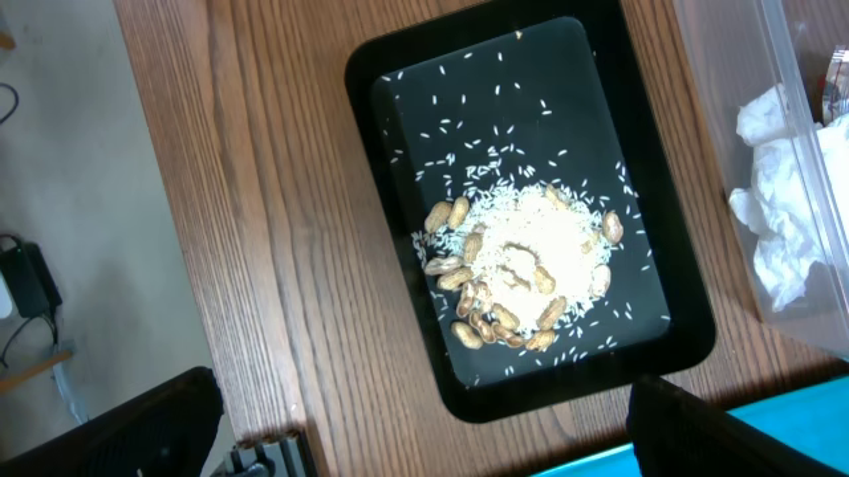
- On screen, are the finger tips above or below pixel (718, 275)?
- The finger tips appear below pixel (718, 275) in the photo.
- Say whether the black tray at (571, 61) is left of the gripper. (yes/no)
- No.
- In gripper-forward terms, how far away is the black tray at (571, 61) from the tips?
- 272mm from the fingertips.
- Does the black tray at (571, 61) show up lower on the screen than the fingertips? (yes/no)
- No.
